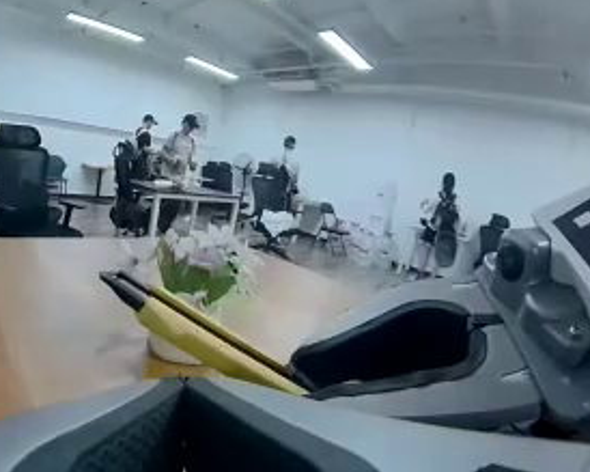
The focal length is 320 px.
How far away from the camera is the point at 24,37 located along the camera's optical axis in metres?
3.459

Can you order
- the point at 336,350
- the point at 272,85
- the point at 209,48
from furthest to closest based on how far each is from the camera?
the point at 272,85
the point at 209,48
the point at 336,350

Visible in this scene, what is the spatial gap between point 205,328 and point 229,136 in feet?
21.938

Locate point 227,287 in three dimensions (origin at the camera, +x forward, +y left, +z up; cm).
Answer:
(43.2, 8.9, -7.1)

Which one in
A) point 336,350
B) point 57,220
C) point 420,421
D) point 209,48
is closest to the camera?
point 420,421

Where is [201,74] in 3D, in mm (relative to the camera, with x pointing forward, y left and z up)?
(6016, 1741, 3336)

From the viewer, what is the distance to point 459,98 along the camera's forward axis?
5364mm

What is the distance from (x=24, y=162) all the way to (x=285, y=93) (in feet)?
18.566

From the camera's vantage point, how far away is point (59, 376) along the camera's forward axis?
0.959ft

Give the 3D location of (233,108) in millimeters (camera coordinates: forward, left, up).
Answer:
(6409, 1162, 2647)

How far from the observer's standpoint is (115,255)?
29.91 inches

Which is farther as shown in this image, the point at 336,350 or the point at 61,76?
the point at 61,76

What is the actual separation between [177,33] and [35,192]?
4627mm

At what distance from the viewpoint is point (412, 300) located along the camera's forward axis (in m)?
0.183

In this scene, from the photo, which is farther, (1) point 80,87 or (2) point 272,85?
(2) point 272,85

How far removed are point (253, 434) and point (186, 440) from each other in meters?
0.034

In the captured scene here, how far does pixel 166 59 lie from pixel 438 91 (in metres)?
4.962

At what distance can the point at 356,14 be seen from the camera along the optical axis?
4.422m

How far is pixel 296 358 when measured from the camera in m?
0.171

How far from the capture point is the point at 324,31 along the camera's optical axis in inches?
148.03

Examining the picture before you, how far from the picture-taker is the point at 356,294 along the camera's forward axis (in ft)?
3.290

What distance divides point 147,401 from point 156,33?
20.394 ft

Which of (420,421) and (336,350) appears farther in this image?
(336,350)
